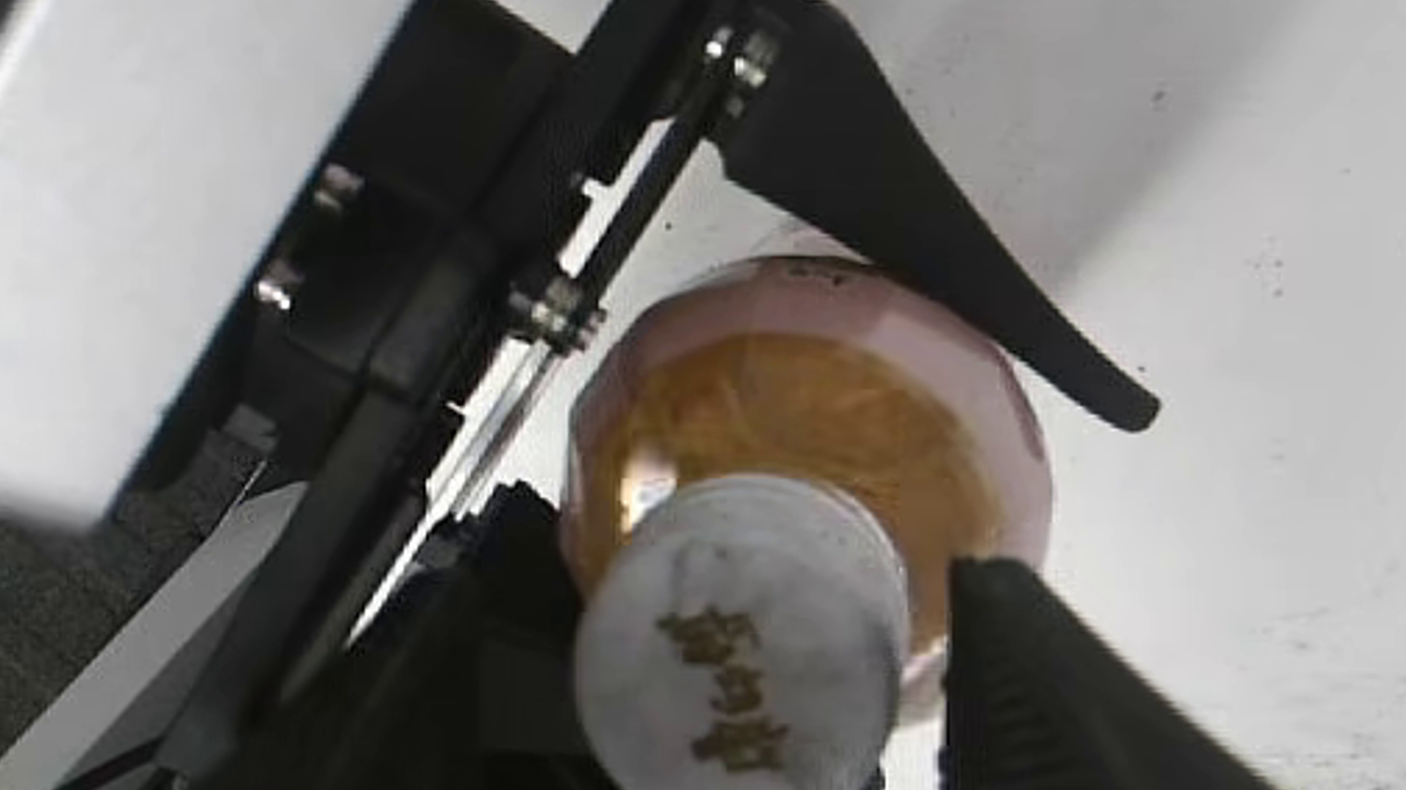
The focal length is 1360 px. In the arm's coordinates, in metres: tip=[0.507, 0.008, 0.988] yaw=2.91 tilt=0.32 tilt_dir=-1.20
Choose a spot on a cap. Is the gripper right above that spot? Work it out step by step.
Cap: at (736, 652)
Where the gripper would land: (714, 667)
Error right in the picture ≈ 0.002 m
Error up in the picture ≈ 0.003 m
Picture right, in the arm's axes = (cos(yaw), sin(yaw)) = (cos(2.91), sin(2.91)) = (-0.973, 0.230)
Picture up, in the arm's axes = (-sin(yaw), cos(yaw)) = (-0.230, -0.973)
Move = error right * picture right + error up * picture up = 0.002 * (-0.973, 0.230) + 0.003 * (-0.230, -0.973) = (-0.003, -0.002) m
New position = tip + move = (0.507, 0.008) + (-0.003, -0.002) = (0.504, 0.006) m
Distance to move = sqrt((-0.003)^2 + (-0.002)^2) = 0.004 m
Lined up (within 0.02 m)? 0.004 < 0.02, so yes
